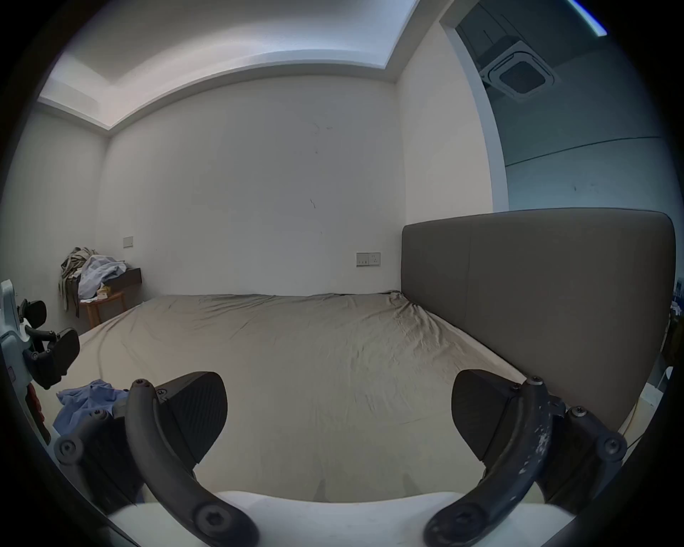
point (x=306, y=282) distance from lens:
1394 millimeters
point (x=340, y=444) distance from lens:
308 millimeters
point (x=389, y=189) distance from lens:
1359 millimeters
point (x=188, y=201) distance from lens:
1193 millimeters
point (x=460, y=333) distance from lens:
736 millimeters
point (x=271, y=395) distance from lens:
441 millimeters
